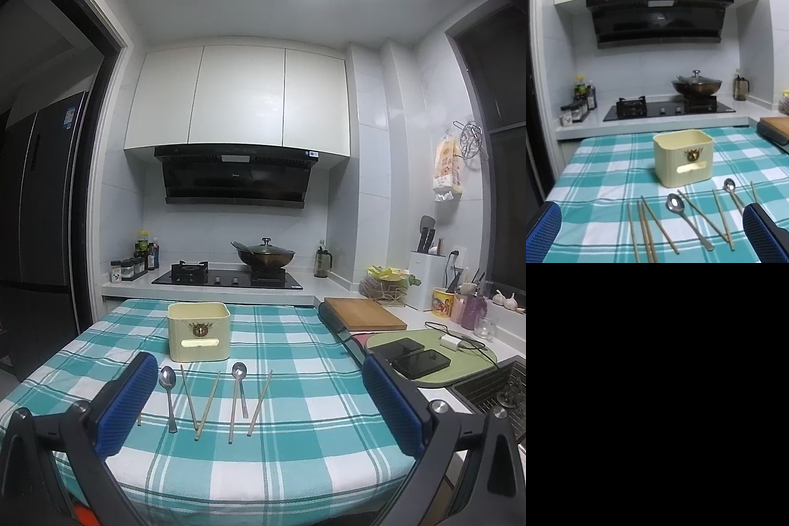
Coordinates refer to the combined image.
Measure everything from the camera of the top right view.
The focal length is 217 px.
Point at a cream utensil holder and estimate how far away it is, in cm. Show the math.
Location: (683, 160)
Opposite edges: (654, 162), (713, 155)
Size in the image = sqrt((713 - 654)**2 + (162 - 155)**2) = 59 px
Actual size ~ 17.5 cm
Distance = focal length * actual size / size in the image = 217 * 17.5 / 59 = 64.4 cm
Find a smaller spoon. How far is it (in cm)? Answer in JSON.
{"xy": [730, 188], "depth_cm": 57.8}
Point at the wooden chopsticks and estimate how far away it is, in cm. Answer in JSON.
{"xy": [649, 233], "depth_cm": 44.8}
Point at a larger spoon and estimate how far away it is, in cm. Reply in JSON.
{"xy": [687, 219], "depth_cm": 47.7}
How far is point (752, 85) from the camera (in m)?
1.387
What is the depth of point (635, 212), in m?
0.523
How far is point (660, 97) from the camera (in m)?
1.594
